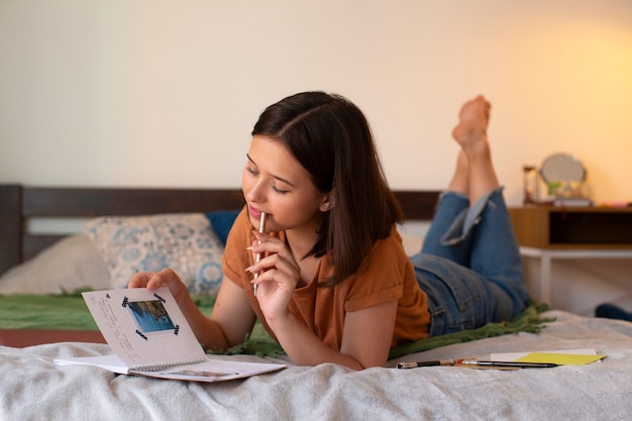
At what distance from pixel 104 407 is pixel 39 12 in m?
2.51

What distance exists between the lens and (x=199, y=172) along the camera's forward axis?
3.21m

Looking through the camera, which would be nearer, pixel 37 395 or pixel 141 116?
pixel 37 395

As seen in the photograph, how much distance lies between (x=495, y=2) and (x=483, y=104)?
93 centimetres

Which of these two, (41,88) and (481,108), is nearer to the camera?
(481,108)

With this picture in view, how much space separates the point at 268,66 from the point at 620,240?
1.60 metres

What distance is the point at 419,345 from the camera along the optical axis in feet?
5.39

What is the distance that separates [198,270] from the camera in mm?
2621

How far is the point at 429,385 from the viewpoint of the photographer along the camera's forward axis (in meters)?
1.09

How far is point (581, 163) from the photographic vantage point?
341 cm

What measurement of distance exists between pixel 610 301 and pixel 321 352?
8.40 ft

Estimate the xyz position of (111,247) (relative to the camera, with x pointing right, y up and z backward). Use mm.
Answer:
(-693, -127, -2682)

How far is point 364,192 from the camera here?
1.35m

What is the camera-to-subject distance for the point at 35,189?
310 centimetres

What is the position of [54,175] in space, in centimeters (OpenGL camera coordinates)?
(-105, 14, -316)

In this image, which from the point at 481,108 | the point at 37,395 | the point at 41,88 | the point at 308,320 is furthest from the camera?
the point at 41,88

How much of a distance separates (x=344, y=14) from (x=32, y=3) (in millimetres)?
1255

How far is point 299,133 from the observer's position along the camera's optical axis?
1287 millimetres

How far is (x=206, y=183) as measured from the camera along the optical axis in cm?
322

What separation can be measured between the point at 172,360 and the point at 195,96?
83.7 inches

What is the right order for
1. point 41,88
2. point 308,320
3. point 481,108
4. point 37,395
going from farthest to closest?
point 41,88, point 481,108, point 308,320, point 37,395

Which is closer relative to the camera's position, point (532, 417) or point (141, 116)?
point (532, 417)

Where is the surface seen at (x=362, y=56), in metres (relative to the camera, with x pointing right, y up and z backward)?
(0.20, 0.65, -3.32)
